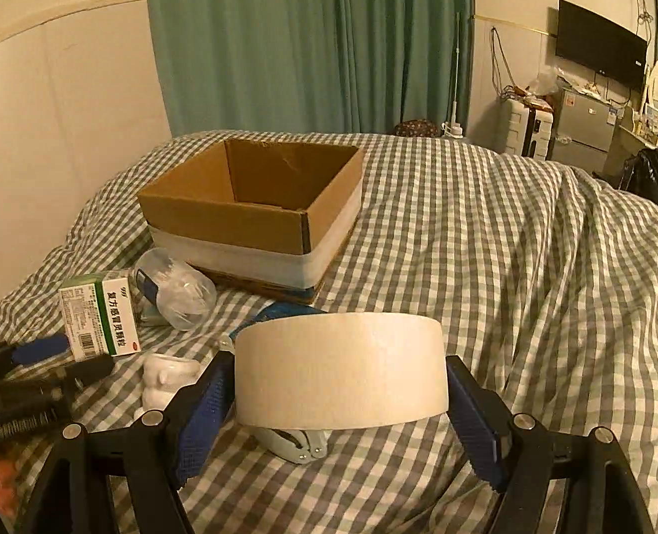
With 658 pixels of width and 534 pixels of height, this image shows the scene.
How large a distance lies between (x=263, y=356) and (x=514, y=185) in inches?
19.86

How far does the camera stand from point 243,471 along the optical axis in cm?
18.5

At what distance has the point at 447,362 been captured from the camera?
0.309 ft

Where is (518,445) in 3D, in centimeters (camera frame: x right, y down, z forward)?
(4.7, 4.4, 5.6)

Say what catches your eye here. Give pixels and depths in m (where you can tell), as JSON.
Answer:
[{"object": "green curtain", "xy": [309, 34], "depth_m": 1.397}, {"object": "blue packet", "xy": [284, 312]}, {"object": "checked quilt", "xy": [514, 259], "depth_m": 0.332}, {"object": "clear plastic bag", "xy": [179, 289]}, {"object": "green-and-white medicine box", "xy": [96, 316], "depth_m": 0.231}, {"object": "open cardboard box", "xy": [259, 209], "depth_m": 0.256}]

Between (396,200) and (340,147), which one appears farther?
(396,200)

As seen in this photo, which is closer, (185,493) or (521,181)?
(185,493)

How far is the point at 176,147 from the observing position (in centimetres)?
59.4

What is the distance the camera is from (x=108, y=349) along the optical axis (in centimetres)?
23.8

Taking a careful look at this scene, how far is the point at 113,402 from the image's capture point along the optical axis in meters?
0.207

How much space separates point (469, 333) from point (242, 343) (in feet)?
0.816

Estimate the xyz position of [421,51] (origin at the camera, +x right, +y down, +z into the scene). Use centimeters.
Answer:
(63.3, -152.6, 172.1)

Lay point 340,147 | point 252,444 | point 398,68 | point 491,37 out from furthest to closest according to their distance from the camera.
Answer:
1. point 398,68
2. point 491,37
3. point 340,147
4. point 252,444

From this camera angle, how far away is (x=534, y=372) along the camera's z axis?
0.698 ft

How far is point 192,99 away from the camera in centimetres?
87.8

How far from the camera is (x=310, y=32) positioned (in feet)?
4.605

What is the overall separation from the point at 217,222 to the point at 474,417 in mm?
268

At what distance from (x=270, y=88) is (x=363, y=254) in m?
1.201
